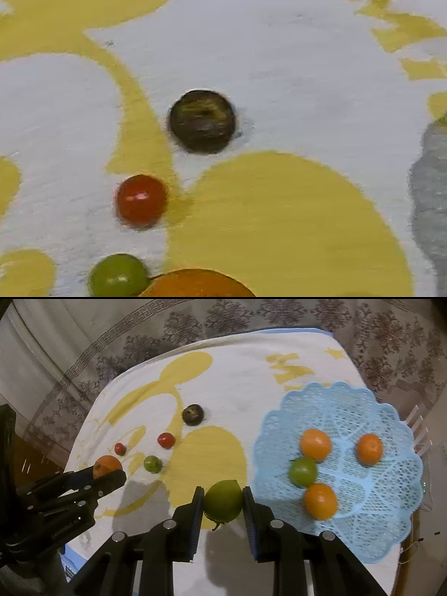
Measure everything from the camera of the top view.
I need the actual distance from the patterned tablecloth at x=276, y=27 to the dark brown fruit at x=201, y=119, not the on-screen one. (Unit: metres) -> Roughly 0.116 m.
Range to the dark brown fruit at x=201, y=119 in metres? -> It's roughly 0.254 m from the lens.
Does the dark brown fruit at x=201, y=119 fit in 0.09 m of space side to side? Yes or no? -> yes
Please identify which of the patterned tablecloth at x=276, y=27 and the small green fruit at x=116, y=281 is nearest the camera. -> It looks like the small green fruit is nearer.
